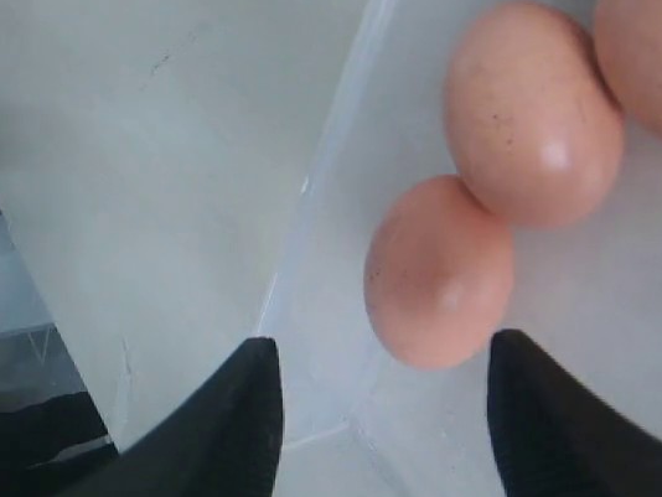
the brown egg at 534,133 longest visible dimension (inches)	2.2
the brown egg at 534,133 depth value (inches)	5.5
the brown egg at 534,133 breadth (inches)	1.5
